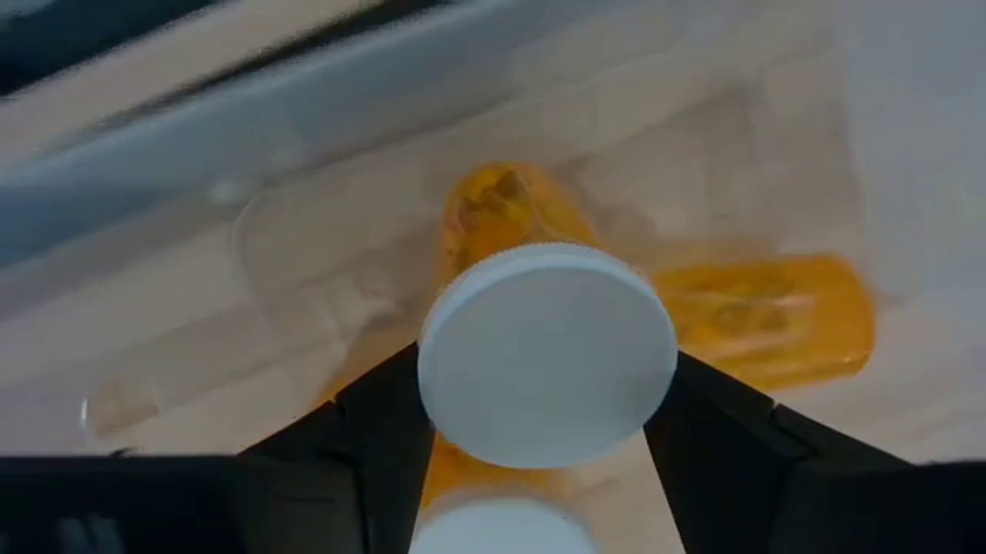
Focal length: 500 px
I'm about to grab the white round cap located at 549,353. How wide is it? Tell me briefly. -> I'd estimate 4.2 centimetres.
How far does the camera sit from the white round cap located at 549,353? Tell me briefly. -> 8.0 centimetres from the camera.
